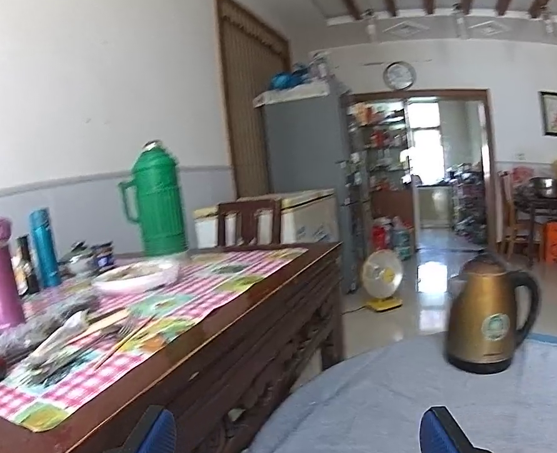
In three-dimensional space, how far apart are the spot at pixel (x=496, y=114) and the spot at pixel (x=140, y=205), in feet? Tell me briefly.
=> 14.7ft
is the spot at pixel (x=272, y=7) more distant from the lens than the spot at pixel (x=496, y=114)
Yes or no?
=> no
closest to cam between the spot at pixel (x=502, y=46) and the spot at pixel (x=212, y=71)? Answer in a sentence.
=> That's the spot at pixel (x=212, y=71).
The spot at pixel (x=140, y=205) vs the spot at pixel (x=472, y=266), which is nearer the lens? Tell me briefly.
=> the spot at pixel (x=472, y=266)
How much distance separates the camera from the spot at pixel (x=185, y=104), in feet? Tell me briefly.
=> 7.2ft.
Please compute the straight-line distance between the spot at pixel (x=212, y=71) and the spot at pixel (x=472, y=266). Use feet. Tell me briefly.
=> Roughly 7.6ft.
